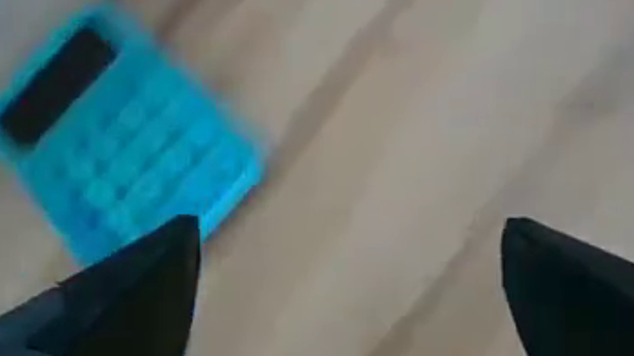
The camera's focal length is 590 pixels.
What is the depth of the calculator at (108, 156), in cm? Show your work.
Actual size ≈ 11.2 cm
Endpoints: (48, 217), (189, 76)
Apparent size = √((189 - 48)² + (217 - 76)²) = 199 px
Depth = focal length × actual size / apparent size = 590 × 11.2 / 199 = 33.2 cm
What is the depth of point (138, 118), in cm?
32.8
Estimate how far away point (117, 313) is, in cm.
7.0
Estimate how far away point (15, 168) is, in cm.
34.5
